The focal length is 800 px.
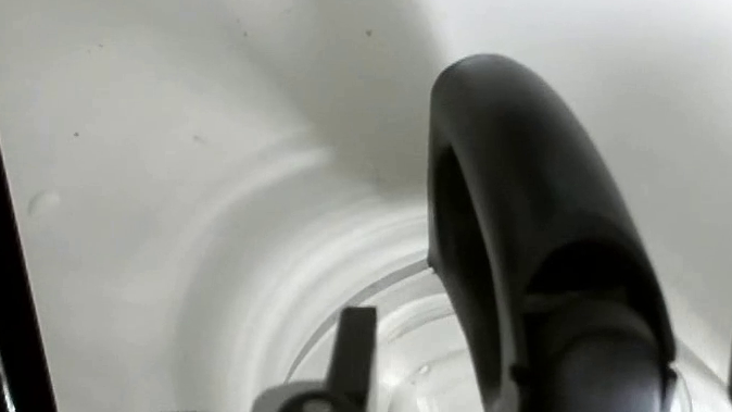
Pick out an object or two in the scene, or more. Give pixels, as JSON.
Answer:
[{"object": "black handle", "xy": [542, 171]}]

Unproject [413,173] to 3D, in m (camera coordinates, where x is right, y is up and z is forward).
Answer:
(0.016, 0.011, 0.261)

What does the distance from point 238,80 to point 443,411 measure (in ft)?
0.447

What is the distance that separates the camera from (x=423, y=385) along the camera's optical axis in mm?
282

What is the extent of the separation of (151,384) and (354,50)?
13.3 centimetres

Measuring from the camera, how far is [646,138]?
26.2 cm

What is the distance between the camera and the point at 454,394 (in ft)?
0.932

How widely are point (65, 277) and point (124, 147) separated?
0.049 m

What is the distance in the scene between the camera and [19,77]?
0.248 m

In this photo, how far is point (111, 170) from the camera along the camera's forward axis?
0.843ft

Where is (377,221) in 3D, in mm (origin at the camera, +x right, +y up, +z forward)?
(4, -5, 265)

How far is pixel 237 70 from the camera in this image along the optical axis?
0.250m

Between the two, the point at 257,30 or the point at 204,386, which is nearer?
the point at 257,30

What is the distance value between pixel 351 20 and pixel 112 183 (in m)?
0.091

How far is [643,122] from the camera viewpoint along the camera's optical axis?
0.260 m

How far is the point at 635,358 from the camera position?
135 mm

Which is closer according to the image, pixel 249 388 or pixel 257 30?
pixel 257 30
